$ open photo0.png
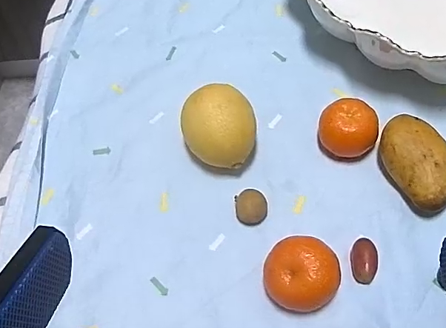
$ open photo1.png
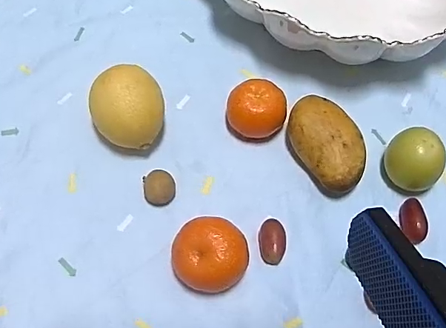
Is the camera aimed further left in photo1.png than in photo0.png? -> No
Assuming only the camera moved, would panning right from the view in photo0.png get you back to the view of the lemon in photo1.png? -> Yes
